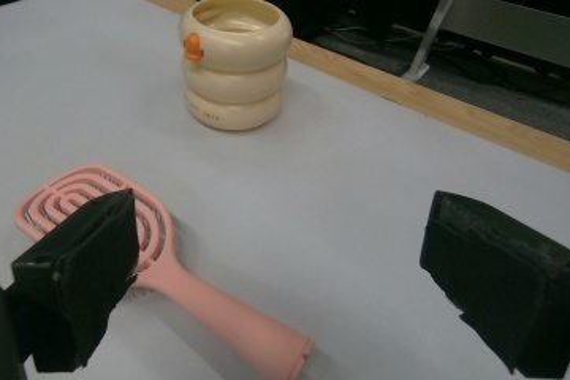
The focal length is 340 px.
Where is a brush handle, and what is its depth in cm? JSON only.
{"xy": [227, 309], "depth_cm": 19.9}
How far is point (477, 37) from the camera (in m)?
1.39
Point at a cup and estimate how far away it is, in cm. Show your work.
Pixel: (236, 64)
Opposite edges: (182, 65), (285, 65)
Apparent size = 285 - 182 = 103 px
Real size: about 9.5 cm
Depth = focal length * real size / apparent size = 340 * 9.5 / 103 = 31.4 cm
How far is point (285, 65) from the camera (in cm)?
32.7
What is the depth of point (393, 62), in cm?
173.4
